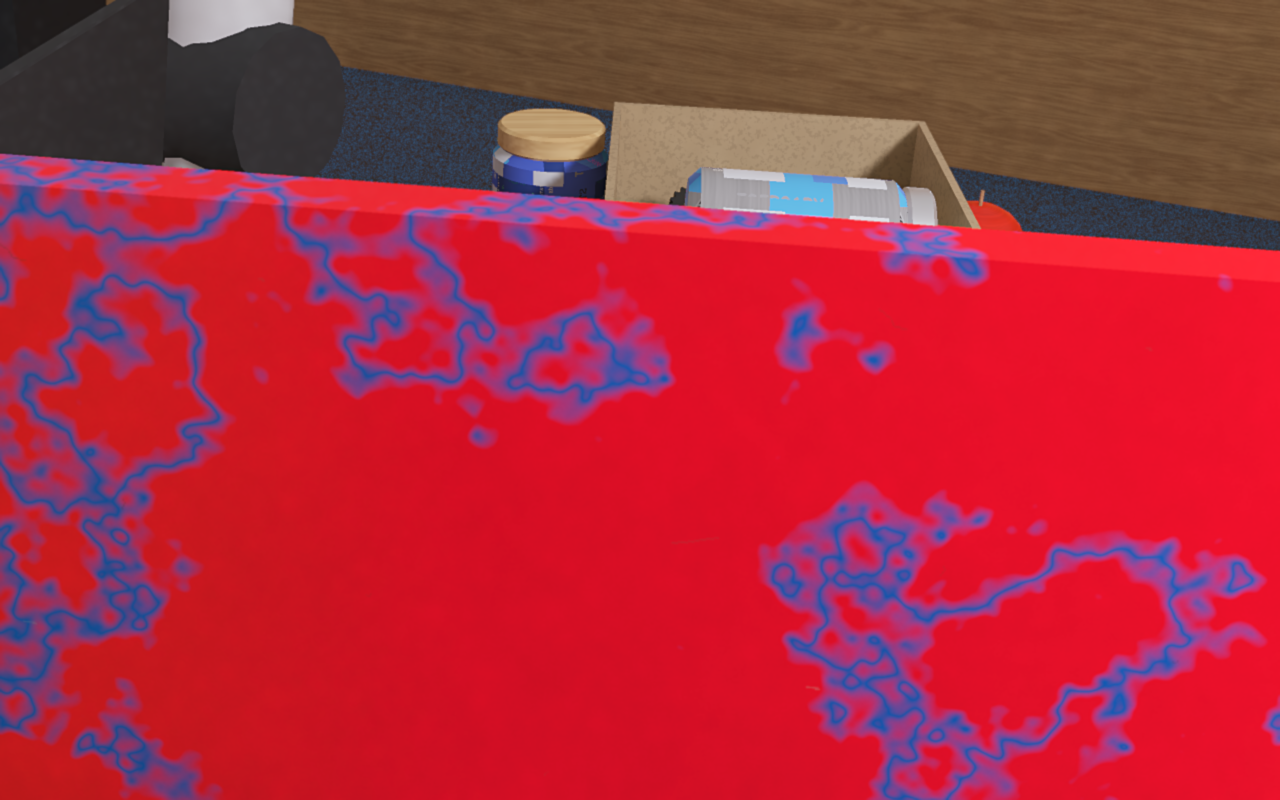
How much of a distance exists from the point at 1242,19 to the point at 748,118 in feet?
8.765

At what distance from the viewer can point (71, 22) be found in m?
3.198

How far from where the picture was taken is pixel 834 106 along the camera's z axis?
12.156 feet

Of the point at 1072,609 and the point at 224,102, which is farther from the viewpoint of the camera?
the point at 224,102

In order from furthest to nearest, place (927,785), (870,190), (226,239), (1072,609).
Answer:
(870,190)
(927,785)
(1072,609)
(226,239)

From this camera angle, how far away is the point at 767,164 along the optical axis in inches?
40.30

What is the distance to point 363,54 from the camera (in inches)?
161.36

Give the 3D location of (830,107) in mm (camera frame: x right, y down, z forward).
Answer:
(449, -689, 3710)

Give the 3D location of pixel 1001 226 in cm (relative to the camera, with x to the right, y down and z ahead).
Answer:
(23.6, -11.3, 102.9)

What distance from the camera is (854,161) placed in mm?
1022

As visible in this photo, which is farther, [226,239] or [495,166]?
[495,166]

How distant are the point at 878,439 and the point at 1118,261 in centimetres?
6.7

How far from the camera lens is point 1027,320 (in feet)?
1.149

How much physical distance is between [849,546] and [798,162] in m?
0.674

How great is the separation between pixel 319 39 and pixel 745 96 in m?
2.891

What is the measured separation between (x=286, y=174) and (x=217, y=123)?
61 millimetres

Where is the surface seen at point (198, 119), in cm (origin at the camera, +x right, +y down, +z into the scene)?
(-26.0, -16.5, 92.9)

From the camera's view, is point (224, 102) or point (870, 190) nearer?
point (870, 190)

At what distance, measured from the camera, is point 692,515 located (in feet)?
1.237

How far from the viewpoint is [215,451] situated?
37.7cm

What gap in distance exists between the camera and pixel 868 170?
1025 mm

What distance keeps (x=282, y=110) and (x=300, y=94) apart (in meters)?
0.018

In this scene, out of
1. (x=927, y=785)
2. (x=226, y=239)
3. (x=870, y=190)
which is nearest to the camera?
(x=226, y=239)
